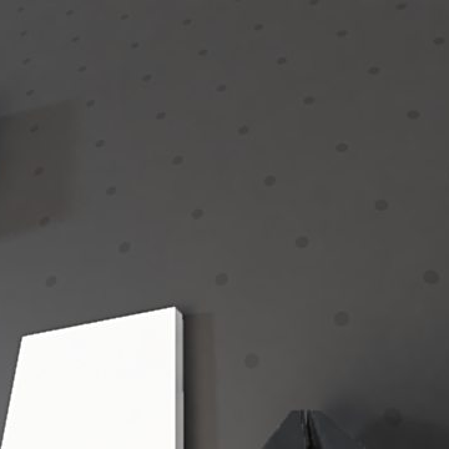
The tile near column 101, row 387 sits 7.2 cm from the gripper's fingertips.
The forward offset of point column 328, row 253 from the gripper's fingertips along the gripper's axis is 4.1 cm.
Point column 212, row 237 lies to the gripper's left.
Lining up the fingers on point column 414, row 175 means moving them 4.7 cm right and 7.6 cm up.
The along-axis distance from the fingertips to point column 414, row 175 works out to 5.2 cm.
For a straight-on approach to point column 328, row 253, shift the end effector 1.2 cm right and 4.5 cm up.
